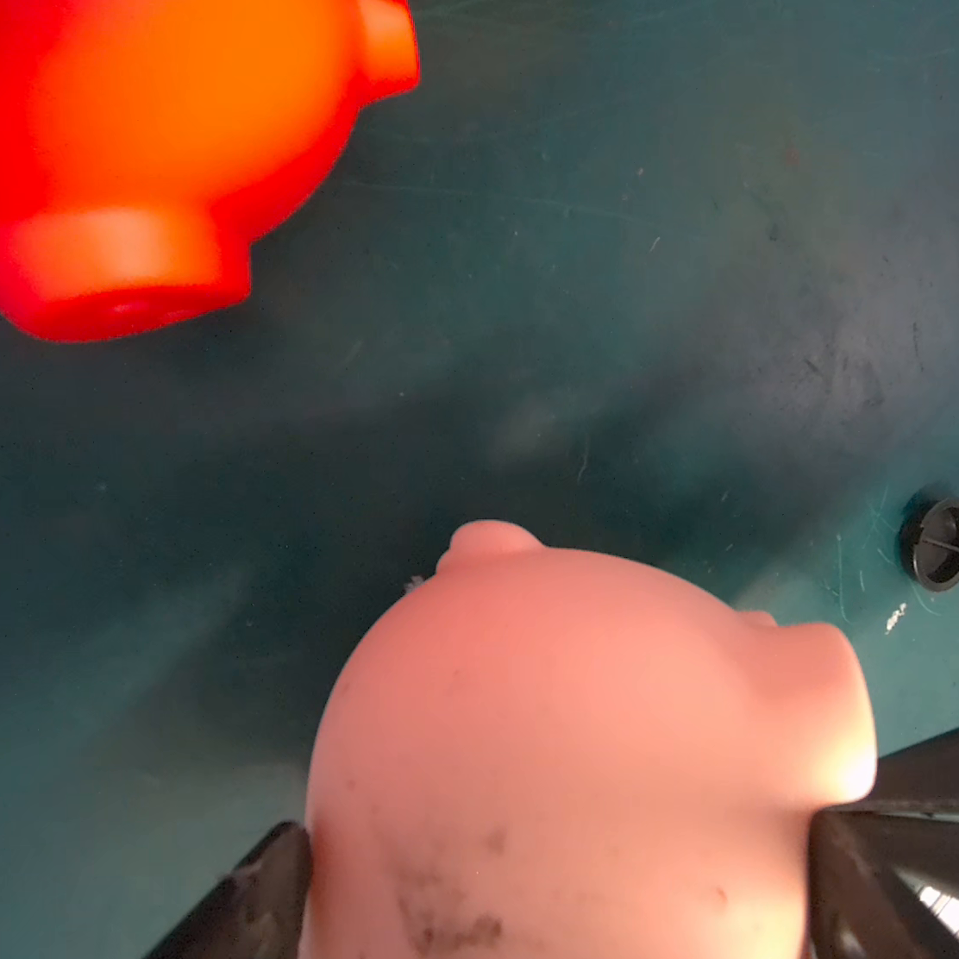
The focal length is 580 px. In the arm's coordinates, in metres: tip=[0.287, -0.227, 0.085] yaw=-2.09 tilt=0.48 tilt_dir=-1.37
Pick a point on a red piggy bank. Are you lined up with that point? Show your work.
Red piggy bank: at (48, 119)
Where the gripper would land: (556, 800)
Error right in the image ≈ -0.056 m
Error up in the image ≈ 0.090 m
Image right, in the arm's axes = (cos(yaw), sin(yaw)) = (cos(-2.09), sin(-2.09)) = (-0.496, -0.868)
Image up, in the arm's axes = (-sin(yaw), cos(yaw)) = (0.868, -0.496)
Move = error right × image right + error up × image up = -0.056 × (-0.496, -0.868) + 0.090 × (0.868, -0.496) = (0.106, 0.004) m
Target = tip + move = (0.287, -0.227) + (0.106, 0.004) = (0.393, -0.223) m
Length of the move = √(0.106² + 0.004²) = 0.106 m
Lined up (within 0.02 m)? 0.106 ≥ 0.02, so no
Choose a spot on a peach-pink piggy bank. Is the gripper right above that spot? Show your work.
Peach-pink piggy bank: at (589, 744)
Where the gripper would land: (556, 800)
Error right in the image ≈ 0.002 m
Error up in the image ≈ 0.014 m
Image right, in the arm's axes = (cos(yaw), sin(yaw)) = (cos(-2.09), sin(-2.09)) = (-0.496, -0.868)
Image up, in the arm's axes = (-sin(yaw), cos(yaw)) = (0.868, -0.496)
Move = error right × image right + error up × image up = 0.002 × (-0.496, -0.868) + 0.014 × (0.868, -0.496) = (0.011, -0.009) m
Target = tip + move = (0.287, -0.227) + (0.011, -0.009) = (0.298, -0.236) m
Length of the move = √(0.011² + (-0.009)²) = 0.014 m
Lined up (within 0.02 m)? 0.014 < 0.02, so yes
